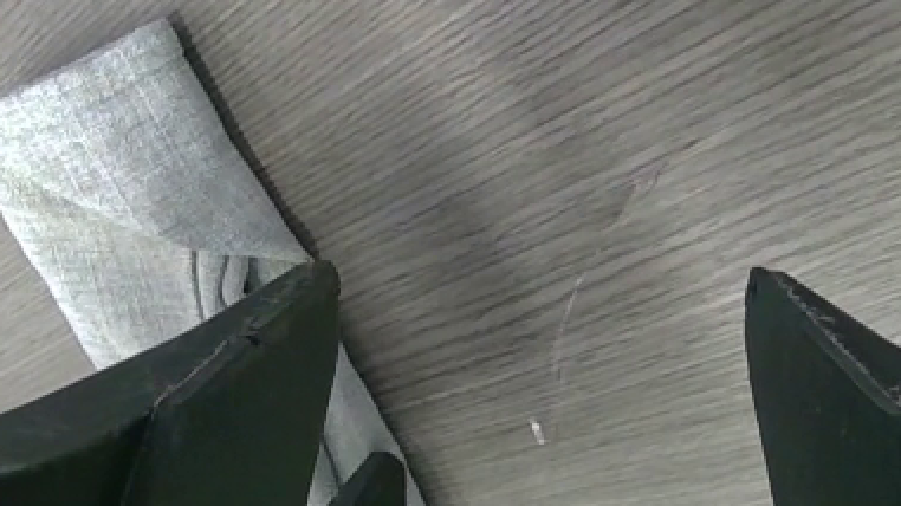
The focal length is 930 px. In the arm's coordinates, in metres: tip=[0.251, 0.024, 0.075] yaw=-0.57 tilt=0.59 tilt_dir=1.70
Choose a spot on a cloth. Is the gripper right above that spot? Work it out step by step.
Cloth: at (112, 169)
Spot straight below the gripper: (656, 149)
Offset right in the image: about -0.137 m
Offset up in the image: about -0.019 m
Image right, in the arm's axes = (cos(yaw), sin(yaw)) = (cos(-0.57), sin(-0.57)) = (0.842, -0.540)
Image up, in the arm's axes = (-sin(yaw), cos(yaw)) = (0.540, 0.842)
Move = offset right * image right + offset up * image up = -0.137 * (0.842, -0.540) + (-0.019) * (0.540, 0.842) = (-0.126, 0.058) m
New position = tip + move = (0.251, 0.024) + (-0.126, 0.058) = (0.125, 0.082) m
Length of the move = sqrt((-0.126)^2 + 0.058^2) = 0.139 m
Lined up (within 0.02 m)? 0.139 >= 0.02, so no
